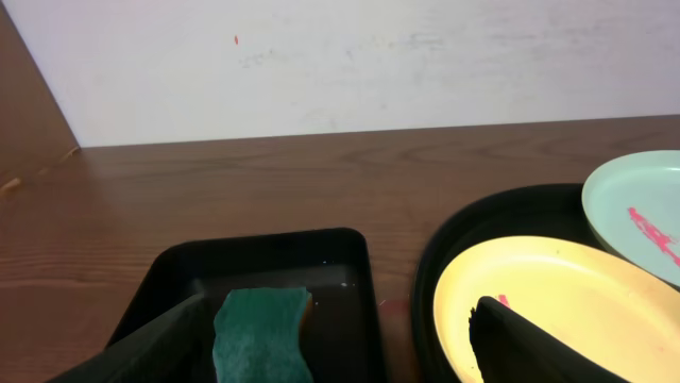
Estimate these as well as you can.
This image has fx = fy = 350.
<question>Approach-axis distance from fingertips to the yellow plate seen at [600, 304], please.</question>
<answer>Still 13.4 cm.</answer>
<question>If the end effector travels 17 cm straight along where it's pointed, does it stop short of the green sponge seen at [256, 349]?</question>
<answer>no</answer>
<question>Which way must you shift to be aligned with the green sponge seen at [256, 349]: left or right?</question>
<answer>Left.</answer>
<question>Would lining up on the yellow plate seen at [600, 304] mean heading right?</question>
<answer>yes</answer>
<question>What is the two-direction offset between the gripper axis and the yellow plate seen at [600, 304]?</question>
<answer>The gripper should go 20.6 cm right and 12.7 cm down.</answer>
